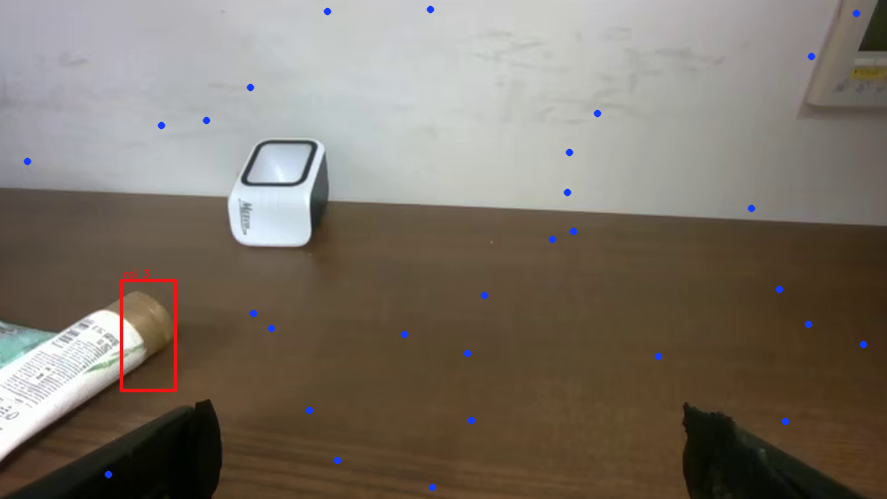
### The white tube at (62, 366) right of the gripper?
no

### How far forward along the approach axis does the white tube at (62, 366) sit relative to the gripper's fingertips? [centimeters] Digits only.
17.5

